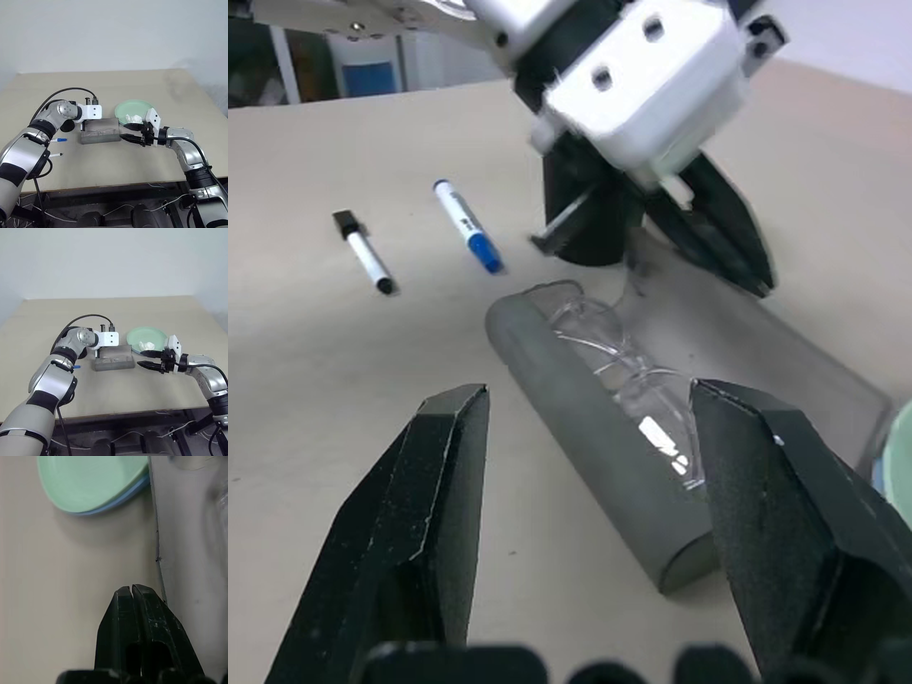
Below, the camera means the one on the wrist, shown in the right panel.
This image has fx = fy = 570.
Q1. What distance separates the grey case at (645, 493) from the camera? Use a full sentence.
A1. The estimated depth of the grey case at (645, 493) from the camera is 18.7 cm.

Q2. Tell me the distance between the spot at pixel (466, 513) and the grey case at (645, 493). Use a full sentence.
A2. The Euclidean distance from the spot at pixel (466, 513) to the grey case at (645, 493) measures 11.8 cm.

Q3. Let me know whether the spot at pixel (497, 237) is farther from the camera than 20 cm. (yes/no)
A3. Yes.

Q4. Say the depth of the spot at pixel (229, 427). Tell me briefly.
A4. The spot at pixel (229, 427) sits 23.5 cm from the camera.

